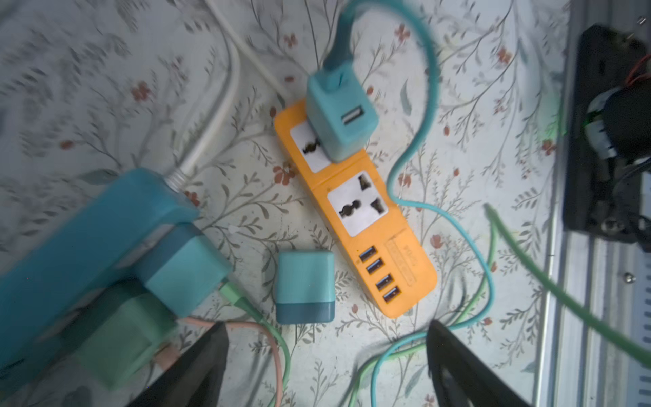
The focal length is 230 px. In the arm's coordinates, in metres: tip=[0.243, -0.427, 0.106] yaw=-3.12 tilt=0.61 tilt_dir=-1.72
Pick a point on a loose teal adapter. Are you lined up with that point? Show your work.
Loose teal adapter: pixel (304, 285)
Going straight down, the gripper lands at: (315, 294)
Offset right in the picture ≈ -0.008 m
Offset up in the picture ≈ 0.006 m
Picture right, in the arm's axes = (cos(yaw), sin(yaw)) = (cos(-3.12), sin(-3.12)) = (-1.000, -0.022)
Picture up, in the arm's axes = (-sin(yaw), cos(yaw)) = (0.022, -1.000)
Move = offset right · picture right + offset up · picture up = -0.008 · (-1.000, -0.022) + 0.006 · (0.022, -1.000) = (0.008, -0.006) m
New position = tip + move = (0.243, -0.427) + (0.008, -0.006) = (0.251, -0.433) m
Distance to move = √(0.008² + (-0.006)²) = 0.010 m
Lined up (within 0.02 m)? 0.010 < 0.02, so yes
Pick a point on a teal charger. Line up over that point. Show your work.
Teal charger: pixel (340, 120)
Going straight down, the gripper lands at: (315, 294)
Offset right in the picture ≈ 0.009 m
Offset up in the picture ≈ 0.093 m
Picture right, in the arm's axes = (cos(yaw), sin(yaw)) = (cos(-3.12), sin(-3.12)) = (-1.000, -0.022)
Picture up, in the arm's axes = (-sin(yaw), cos(yaw)) = (0.022, -1.000)
Move = offset right · picture right + offset up · picture up = 0.009 · (-1.000, -0.022) + 0.093 · (0.022, -1.000) = (-0.007, -0.093) m
New position = tip + move = (0.243, -0.427) + (-0.007, -0.093) = (0.236, -0.520) m
Distance to move = √((-0.007)² + (-0.093)²) = 0.093 m
Lined up to begin with (within 0.02 m)? 0.093 ≥ 0.02, so no
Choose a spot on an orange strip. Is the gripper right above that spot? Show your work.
Orange strip: pixel (356, 211)
Going straight down, the gripper lands at: (315, 294)
Offset right in the picture ≈ 0.028 m
Offset up in the picture ≈ 0.053 m
Picture right, in the arm's axes = (cos(yaw), sin(yaw)) = (cos(-3.12), sin(-3.12)) = (-1.000, -0.022)
Picture up, in the arm's axes = (-sin(yaw), cos(yaw)) = (0.022, -1.000)
Move = offset right · picture right + offset up · picture up = 0.028 · (-1.000, -0.022) + 0.053 · (0.022, -1.000) = (-0.027, -0.054) m
New position = tip + move = (0.243, -0.427) + (-0.027, -0.054) = (0.216, -0.481) m
Distance to move = √((-0.027)² + (-0.054)²) = 0.060 m
Lined up (within 0.02 m)? 0.060 ≥ 0.02, so no
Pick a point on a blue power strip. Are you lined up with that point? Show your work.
Blue power strip: pixel (87, 229)
Going straight down, the gripper lands at: (315, 294)
Offset right in the picture ≈ -0.123 m
Offset up in the picture ≈ 0.042 m
Picture right, in the arm's axes = (cos(yaw), sin(yaw)) = (cos(-3.12), sin(-3.12)) = (-1.000, -0.022)
Picture up, in the arm's axes = (-sin(yaw), cos(yaw)) = (0.022, -1.000)
Move = offset right · picture right + offset up · picture up = -0.123 · (-1.000, -0.022) + 0.042 · (0.022, -1.000) = (0.124, -0.039) m
New position = tip + move = (0.243, -0.427) + (0.124, -0.039) = (0.367, -0.466) m
Distance to move = √(0.124² + (-0.039)²) = 0.130 m
Lined up (within 0.02 m)? 0.130 ≥ 0.02, so no
